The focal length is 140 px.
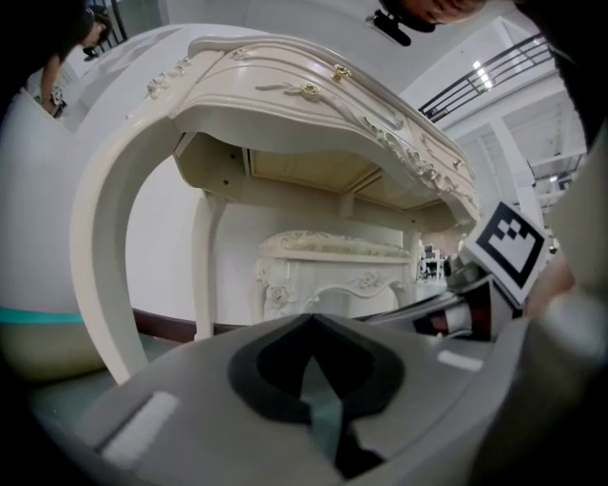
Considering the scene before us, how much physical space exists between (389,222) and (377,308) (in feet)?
1.452

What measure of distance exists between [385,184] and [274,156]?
0.931 ft

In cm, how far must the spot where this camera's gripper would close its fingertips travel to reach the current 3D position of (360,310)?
64.6

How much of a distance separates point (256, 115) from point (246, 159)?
0.291 metres

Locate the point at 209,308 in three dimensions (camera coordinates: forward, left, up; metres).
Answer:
(0.348, 0.290, -0.196)

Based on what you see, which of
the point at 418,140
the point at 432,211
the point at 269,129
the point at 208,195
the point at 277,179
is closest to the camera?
the point at 269,129

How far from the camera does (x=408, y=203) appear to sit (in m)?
0.512

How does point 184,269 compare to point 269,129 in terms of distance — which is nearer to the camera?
point 269,129

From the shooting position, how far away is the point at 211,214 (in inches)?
14.37

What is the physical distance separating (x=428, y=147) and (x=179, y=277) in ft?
2.677

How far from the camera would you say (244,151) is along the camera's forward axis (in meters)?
0.309

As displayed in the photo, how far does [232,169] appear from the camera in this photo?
378 millimetres

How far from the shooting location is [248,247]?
471mm

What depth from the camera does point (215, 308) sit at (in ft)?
1.348

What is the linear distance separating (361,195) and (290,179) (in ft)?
0.851

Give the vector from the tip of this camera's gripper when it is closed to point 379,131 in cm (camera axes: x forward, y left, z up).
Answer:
(5.5, -9.6, 21.6)

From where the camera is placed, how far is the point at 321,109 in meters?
0.126

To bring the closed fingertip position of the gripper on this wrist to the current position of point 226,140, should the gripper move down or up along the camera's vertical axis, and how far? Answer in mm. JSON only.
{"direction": "up", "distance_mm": 172}

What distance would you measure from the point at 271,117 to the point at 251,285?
48.9 cm

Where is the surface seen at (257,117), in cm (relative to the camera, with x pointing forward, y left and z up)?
(10.3, 4.7, 11.6)

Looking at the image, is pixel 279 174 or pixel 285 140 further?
pixel 279 174

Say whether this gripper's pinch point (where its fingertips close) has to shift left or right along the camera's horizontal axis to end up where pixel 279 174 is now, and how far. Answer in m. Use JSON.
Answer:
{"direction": "left", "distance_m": 0.094}

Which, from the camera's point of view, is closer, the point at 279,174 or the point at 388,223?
the point at 279,174

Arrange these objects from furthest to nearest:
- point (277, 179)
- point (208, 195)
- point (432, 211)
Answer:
point (432, 211), point (277, 179), point (208, 195)

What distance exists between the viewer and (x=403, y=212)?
2.009 feet

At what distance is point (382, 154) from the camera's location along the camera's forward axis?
0.600 ft

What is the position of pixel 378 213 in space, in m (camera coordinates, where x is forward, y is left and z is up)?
(0.564, -0.297, 0.124)
